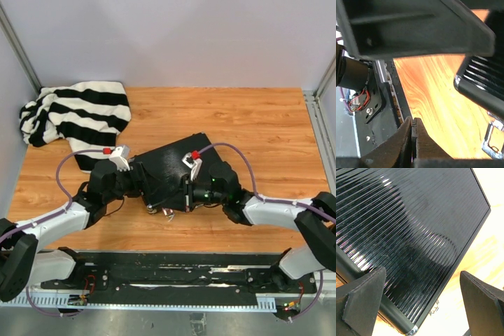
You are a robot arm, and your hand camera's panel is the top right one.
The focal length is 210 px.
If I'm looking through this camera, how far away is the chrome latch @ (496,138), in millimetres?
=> Roughly 219 mm.
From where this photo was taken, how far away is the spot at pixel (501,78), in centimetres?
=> Roughly 16.2 cm.
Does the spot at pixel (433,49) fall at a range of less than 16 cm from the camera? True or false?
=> True.
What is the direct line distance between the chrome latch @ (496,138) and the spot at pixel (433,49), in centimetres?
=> Roughly 14.2 cm.
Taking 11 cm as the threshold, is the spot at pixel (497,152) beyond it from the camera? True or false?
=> True.
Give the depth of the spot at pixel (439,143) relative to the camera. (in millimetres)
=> Roughly 274 mm.
